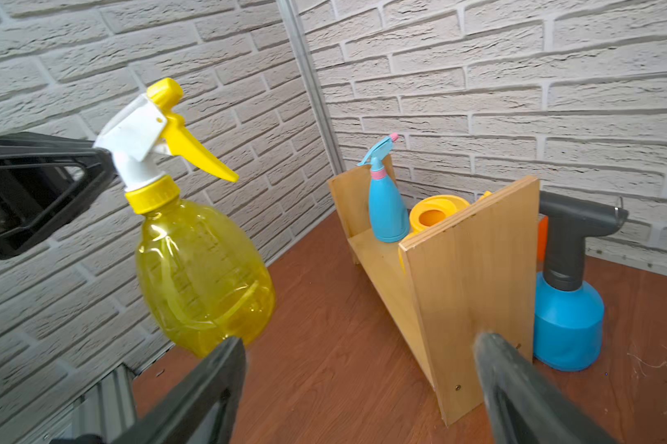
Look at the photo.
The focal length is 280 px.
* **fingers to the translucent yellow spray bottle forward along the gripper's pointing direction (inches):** 4
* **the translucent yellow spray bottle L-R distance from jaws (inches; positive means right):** -5
